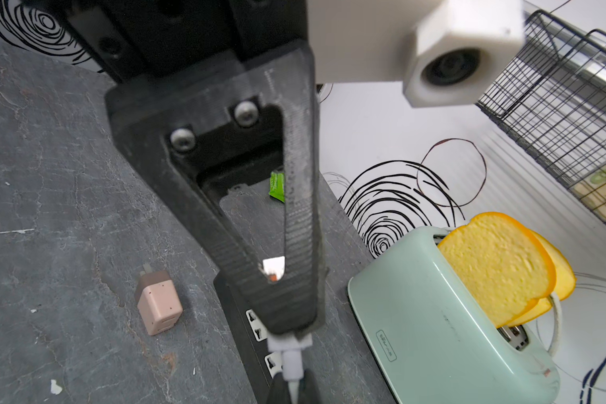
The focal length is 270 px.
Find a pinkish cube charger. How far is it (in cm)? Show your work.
Pixel: (158, 301)
Endpoints: (138, 308), (177, 293)
Apparent size = sqrt((177 - 138)^2 + (308 - 293)^2) = 42 px
Real size ≈ 3.8 cm
Depth = focal length * real size / apparent size = 270 * 3.8 / 42 = 24.4 cm
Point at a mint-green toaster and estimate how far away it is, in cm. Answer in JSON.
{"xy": [468, 377], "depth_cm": 29.3}
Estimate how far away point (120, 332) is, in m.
0.250
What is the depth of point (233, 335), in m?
0.304
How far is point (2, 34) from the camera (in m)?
0.426
